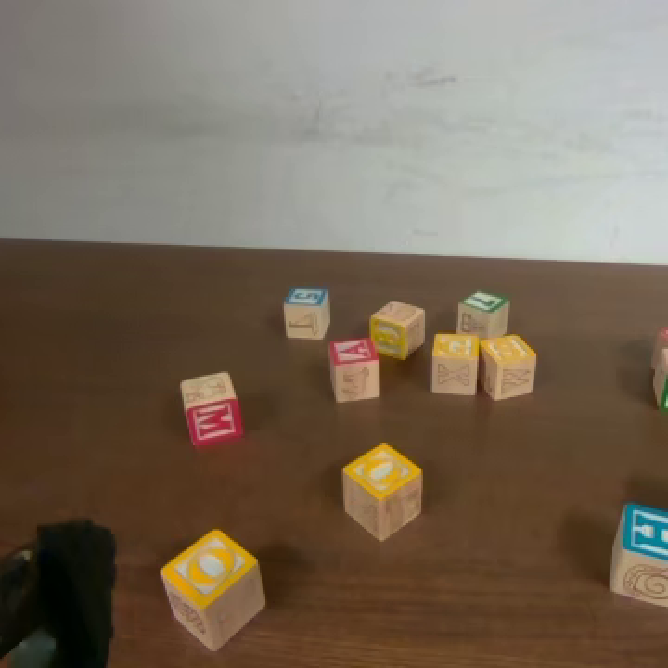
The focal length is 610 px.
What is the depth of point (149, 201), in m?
0.638
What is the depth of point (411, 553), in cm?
30.3
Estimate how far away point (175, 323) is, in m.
0.508
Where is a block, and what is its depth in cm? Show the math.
Pixel: (212, 574)
Endpoints: (178, 620), (249, 554)
Apparent size = √((249 - 178)² + (620 - 554)²) = 97 px
Physical size ≈ 4.1 cm
Depth = focal length × physical size / apparent size = 610 × 4.1 / 97 = 25.8 cm
